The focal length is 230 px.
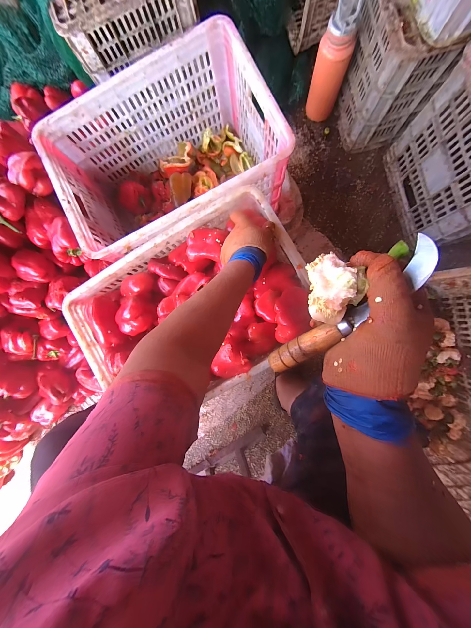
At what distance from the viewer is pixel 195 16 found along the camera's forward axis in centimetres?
58.8

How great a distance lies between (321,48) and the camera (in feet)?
1.890

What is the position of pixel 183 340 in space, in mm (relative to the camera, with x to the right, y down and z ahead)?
(-60, 31, 262)

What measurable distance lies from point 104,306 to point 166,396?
0.381 metres

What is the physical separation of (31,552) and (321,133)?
1.023m

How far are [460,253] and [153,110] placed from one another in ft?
3.201

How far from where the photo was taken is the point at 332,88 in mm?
656

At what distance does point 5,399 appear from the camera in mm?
674

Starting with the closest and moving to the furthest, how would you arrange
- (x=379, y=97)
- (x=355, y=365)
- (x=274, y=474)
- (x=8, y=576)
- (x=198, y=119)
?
(x=8, y=576) < (x=355, y=365) < (x=274, y=474) < (x=379, y=97) < (x=198, y=119)

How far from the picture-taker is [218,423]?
76.5 cm

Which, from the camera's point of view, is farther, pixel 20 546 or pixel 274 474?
pixel 274 474

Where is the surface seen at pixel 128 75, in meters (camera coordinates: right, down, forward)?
(-0.244, -0.542, 0.516)

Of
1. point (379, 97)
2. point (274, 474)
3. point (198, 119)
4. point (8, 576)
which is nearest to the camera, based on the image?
point (8, 576)

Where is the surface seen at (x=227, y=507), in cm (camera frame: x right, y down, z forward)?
(-0.7, 18.0, 21.2)

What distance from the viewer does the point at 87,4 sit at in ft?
1.743

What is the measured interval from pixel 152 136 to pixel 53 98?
1.412ft

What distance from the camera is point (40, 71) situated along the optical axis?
72.5 centimetres

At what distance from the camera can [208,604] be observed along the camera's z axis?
0.452 feet

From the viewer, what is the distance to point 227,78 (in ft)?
1.970

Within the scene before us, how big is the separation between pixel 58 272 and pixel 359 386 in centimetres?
71.4

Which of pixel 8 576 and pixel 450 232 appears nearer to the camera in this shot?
pixel 8 576

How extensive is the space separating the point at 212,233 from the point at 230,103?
0.484 m
